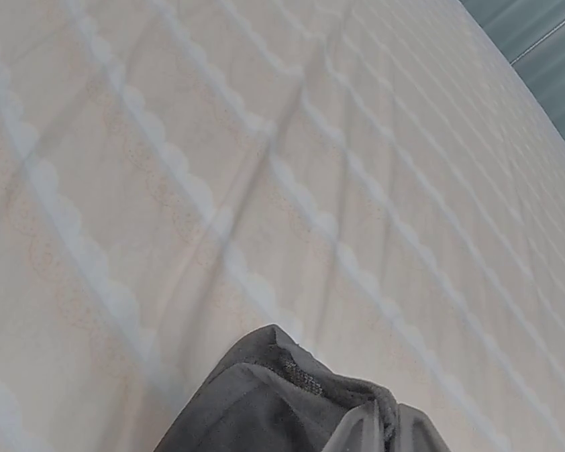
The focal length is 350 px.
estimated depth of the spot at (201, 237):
8.6in
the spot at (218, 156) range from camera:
9.9in
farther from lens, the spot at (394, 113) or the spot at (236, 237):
the spot at (394, 113)
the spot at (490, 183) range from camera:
17.3in
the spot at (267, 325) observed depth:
7.9in
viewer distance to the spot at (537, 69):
44.0in
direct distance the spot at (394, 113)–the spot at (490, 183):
7.3in
